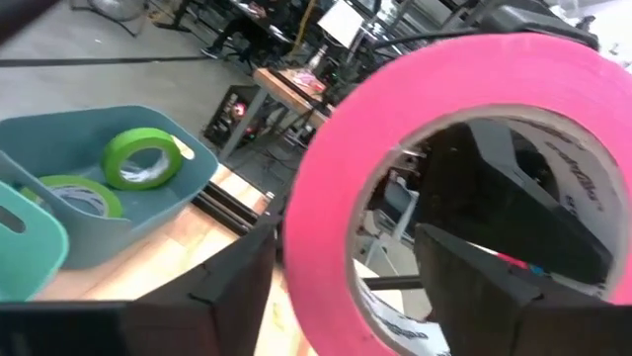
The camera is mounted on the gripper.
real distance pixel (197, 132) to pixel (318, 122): 119 centimeters.
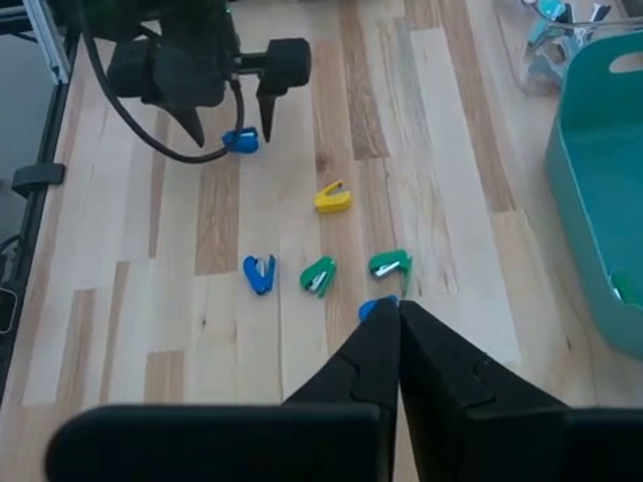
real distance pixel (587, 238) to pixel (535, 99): 21 centimeters.
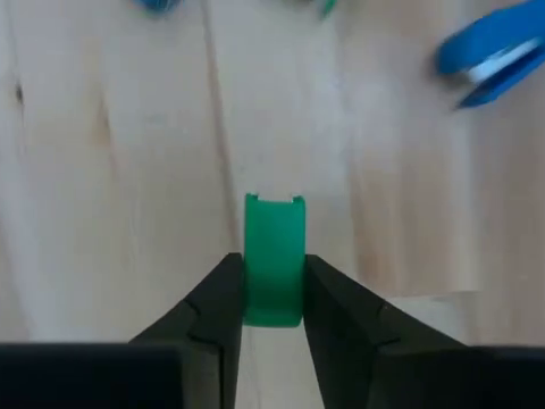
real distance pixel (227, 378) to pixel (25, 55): 14 centimeters.
